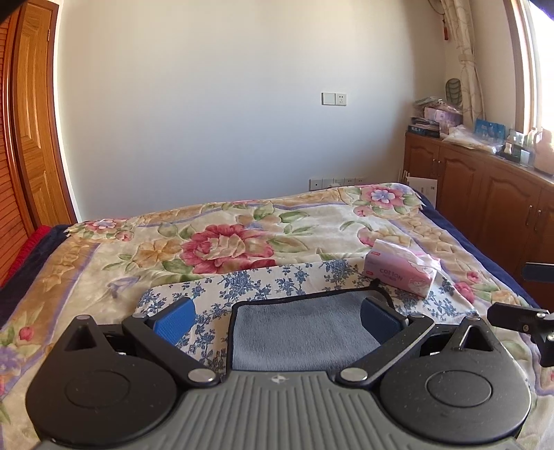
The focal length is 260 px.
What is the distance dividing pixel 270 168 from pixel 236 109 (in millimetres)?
455

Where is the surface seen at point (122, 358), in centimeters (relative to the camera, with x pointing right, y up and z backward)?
(-4.7, -3.5, -6.0)

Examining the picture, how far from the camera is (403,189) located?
1.00 meters

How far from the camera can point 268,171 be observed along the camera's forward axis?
5.487 feet

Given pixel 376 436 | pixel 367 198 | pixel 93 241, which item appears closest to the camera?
pixel 376 436

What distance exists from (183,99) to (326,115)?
0.93 m

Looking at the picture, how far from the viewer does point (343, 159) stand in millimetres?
1711

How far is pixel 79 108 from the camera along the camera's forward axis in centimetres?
118.0

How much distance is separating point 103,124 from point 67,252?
1.18 meters

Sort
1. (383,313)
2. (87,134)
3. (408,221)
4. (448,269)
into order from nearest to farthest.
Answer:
(383,313)
(448,269)
(408,221)
(87,134)

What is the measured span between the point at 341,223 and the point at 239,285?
0.42m

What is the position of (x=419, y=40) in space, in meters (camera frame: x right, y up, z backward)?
(1.060, 1.518, -1.294)

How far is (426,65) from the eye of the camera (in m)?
1.40

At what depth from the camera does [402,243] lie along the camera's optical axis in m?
0.69

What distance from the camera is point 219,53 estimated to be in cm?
124.8

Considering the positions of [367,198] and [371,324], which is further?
[367,198]

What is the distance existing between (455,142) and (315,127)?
910mm

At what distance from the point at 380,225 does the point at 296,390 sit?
2.674 ft

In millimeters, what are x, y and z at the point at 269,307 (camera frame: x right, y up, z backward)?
(-18, -125, -467)

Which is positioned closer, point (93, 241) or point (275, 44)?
point (93, 241)

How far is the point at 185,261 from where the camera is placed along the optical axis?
0.67 meters

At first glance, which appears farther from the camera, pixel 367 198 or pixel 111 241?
pixel 367 198

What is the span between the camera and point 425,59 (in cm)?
137.4
